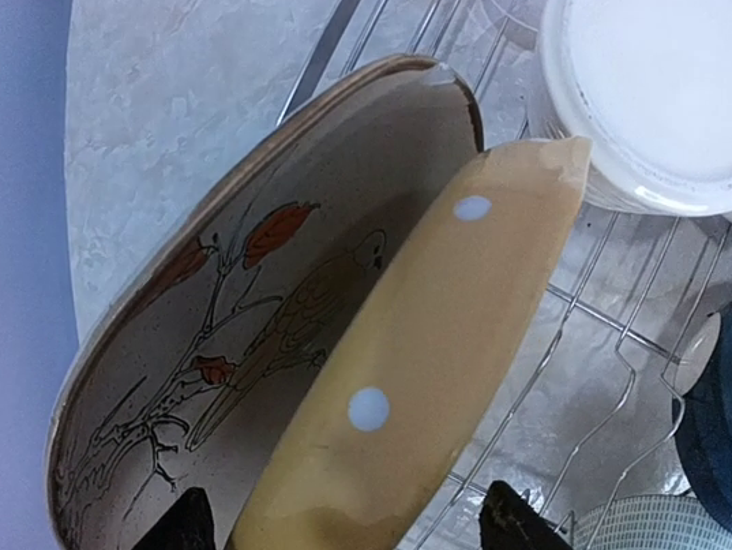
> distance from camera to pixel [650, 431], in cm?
approximately 23.2cm
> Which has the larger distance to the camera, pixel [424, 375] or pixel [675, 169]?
pixel [675, 169]
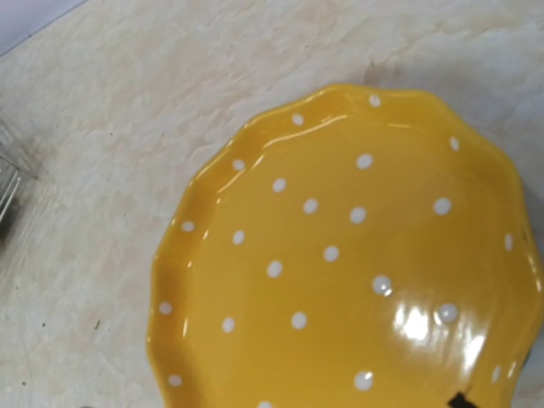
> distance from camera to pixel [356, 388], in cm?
approximately 16.8cm
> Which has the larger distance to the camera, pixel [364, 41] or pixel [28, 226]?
pixel [28, 226]
